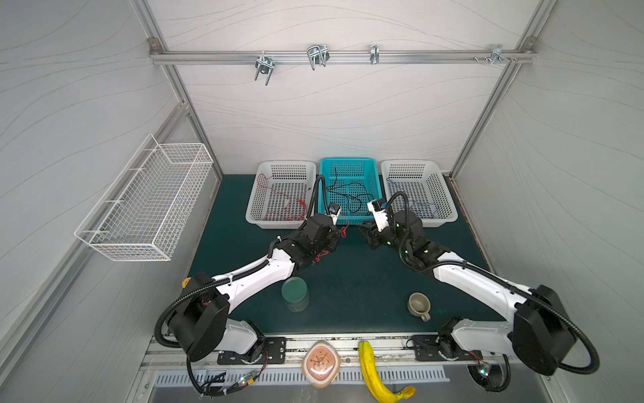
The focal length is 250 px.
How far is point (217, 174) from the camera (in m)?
1.24
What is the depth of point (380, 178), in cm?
109.4
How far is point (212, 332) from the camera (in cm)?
41.1
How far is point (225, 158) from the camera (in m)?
1.20
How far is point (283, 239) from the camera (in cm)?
64.8
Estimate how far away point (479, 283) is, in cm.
50.6
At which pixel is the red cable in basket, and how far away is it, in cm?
(303, 203), 111.8 cm
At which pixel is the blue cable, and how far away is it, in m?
(435, 215), 1.075 m
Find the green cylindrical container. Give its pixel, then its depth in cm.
(294, 294), 75.8 cm
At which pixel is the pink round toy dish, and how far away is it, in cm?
(322, 362), 70.6 cm
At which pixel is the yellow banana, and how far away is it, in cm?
(369, 368), 67.4 cm
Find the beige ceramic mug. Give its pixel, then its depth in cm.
(419, 303), 84.2 cm
